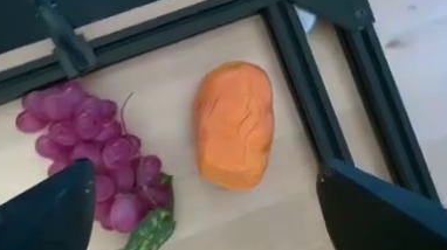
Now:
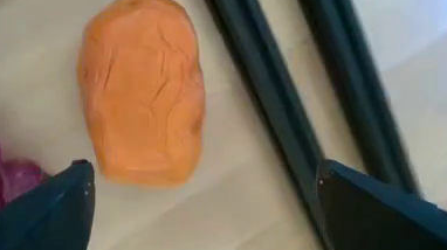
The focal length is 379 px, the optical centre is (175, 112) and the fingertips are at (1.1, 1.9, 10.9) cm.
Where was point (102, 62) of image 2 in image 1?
[211, 99]
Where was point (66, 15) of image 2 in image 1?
[190, 71]
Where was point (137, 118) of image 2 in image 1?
[228, 135]
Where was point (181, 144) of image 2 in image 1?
[254, 157]
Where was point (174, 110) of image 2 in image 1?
[252, 133]
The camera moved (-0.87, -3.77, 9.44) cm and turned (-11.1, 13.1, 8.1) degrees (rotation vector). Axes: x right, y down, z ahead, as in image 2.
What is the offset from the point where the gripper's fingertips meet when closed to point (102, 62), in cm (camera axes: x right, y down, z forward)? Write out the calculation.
In image 1: (211, 99)
Lens distortion: small
With the camera's turn undone = (211, 99) rotated by (11.1, -13.1, -8.1) degrees = (116, 25)
Parallax in y = 25 - 62 = -37 px
Pixels from centre = 25 - 112 = -87 px
Depth = (focal length * move down - pixels from centre * move ahead) / parallax = (379 * (-3.77) - (-87) * 9.44) / (-37) = (-1428.83 - (-821.28)) / (-37) = -607.55 / (-37) = 16.4 cm
Right of the camera = (x - centre x) * depth / focal length = (102 - 175) * 16.4 / 379 = -3.2 cm
Down from the camera = (y - centre y) * depth / focal length = (62 - 112) * 16.4 / 379 = -2.2 cm
Offset = (right, down, depth) - fingertips = (-3.2, -2.2, 16.4) - (1.1, 1.9, 10.9) = (-4.3, -4.1, 5.5) cm
Would the fingertips close on that exact spot? no
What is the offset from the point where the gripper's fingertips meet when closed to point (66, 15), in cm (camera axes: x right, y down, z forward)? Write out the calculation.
In image 1: (190, 71)
Lens distortion: small, but the parallax is too slight for a reliable depth
Depth: about 18.8 cm
Right of the camera = (x - centre x) * depth / focal length = (66 - 175) * 18.8 / 379 = -5.4 cm
Down from the camera = (y - centre y) * depth / focal length = (15 - 112) * 18.8 / 379 = -4.8 cm
Offset = (right, down, depth) - fingertips = (-5.4, -4.8, 18.8) - (1.1, 1.9, 10.9) = (-6.5, -6.7, 7.9) cm
Would the fingertips close on that exact spot? no
